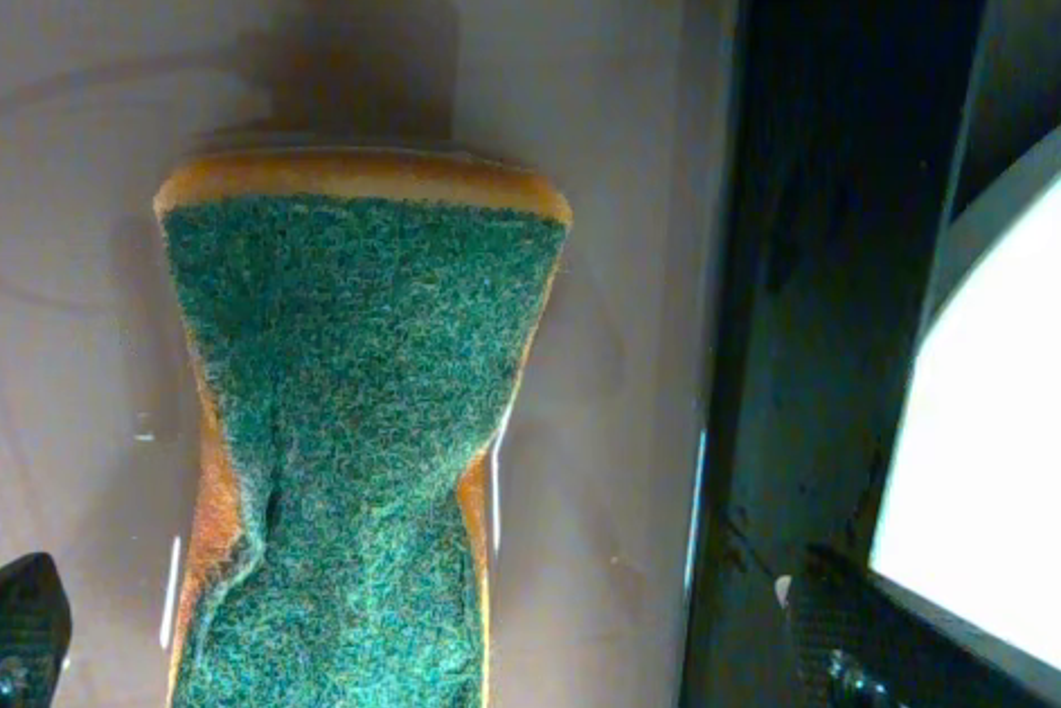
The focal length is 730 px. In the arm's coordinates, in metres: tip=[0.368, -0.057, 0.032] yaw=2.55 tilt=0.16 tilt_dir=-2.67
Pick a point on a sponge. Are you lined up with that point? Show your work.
Sponge: pixel (363, 258)
Where the gripper would land: (419, 538)
Gap right in the picture ~ -0.008 m
Gap up in the picture ~ 0.042 m
Picture right, in the arm's axes = (cos(yaw), sin(yaw)) = (cos(2.55), sin(2.55)) = (-0.830, 0.558)
Picture up, in the arm's axes = (-sin(yaw), cos(yaw)) = (-0.558, -0.830)
Move = gap right * picture right + gap up * picture up = -0.008 * (-0.830, 0.558) + 0.042 * (-0.558, -0.830) = (-0.017, -0.039) m
New position = tip + move = (0.368, -0.057) + (-0.017, -0.039) = (0.351, -0.096) m
Length of the move = sqrt((-0.017)**2 + (-0.039)**2) = 0.043 m
Lined up (within 0.02 m)? 0.043 >= 0.02, so no
